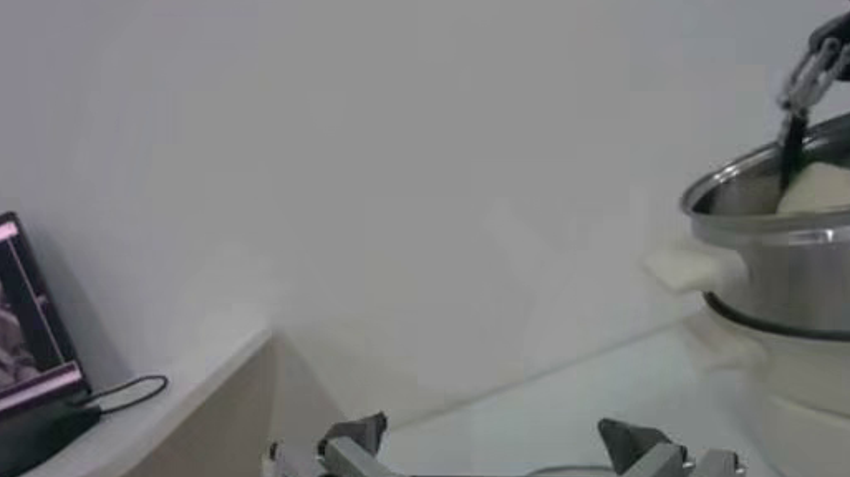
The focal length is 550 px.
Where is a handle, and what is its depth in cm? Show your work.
Pixel: (693, 267)
Edges: (645, 267), (742, 261)
Span in pixels = √((742 − 645)² + (267 − 261)²) = 97 px
Real span ≈ 6.6 cm
Depth = focal length × real span ÷ span in pixels = 550 × 6.6 ÷ 97 = 37.4 cm
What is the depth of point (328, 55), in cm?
63.7
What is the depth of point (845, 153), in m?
0.441
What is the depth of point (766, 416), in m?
0.398
